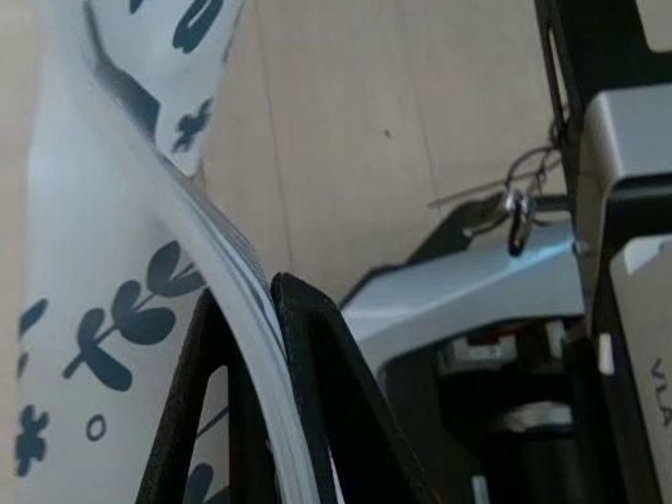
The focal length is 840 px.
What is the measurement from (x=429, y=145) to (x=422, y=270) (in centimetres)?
37.3

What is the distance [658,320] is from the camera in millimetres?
426

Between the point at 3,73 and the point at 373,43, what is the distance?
97.5cm

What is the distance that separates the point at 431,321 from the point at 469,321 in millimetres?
35

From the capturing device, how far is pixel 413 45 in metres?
1.226

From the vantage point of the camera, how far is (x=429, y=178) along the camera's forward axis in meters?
1.160

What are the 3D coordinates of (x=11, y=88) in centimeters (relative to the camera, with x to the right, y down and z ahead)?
(-11.1, -5.6, 27.8)

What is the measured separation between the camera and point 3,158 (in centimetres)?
26.7

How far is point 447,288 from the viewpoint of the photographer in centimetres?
82.0

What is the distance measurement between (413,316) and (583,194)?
320 millimetres

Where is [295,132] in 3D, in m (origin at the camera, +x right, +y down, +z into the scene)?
(-0.058, -0.157, 1.140)

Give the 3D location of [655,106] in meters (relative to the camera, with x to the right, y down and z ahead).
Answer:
(0.166, -0.076, 0.488)

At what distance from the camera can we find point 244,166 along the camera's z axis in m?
1.121

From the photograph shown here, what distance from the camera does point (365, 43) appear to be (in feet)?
3.975

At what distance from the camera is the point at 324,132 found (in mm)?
1149

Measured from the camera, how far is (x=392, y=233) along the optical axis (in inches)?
44.05

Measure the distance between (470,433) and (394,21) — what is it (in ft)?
2.186
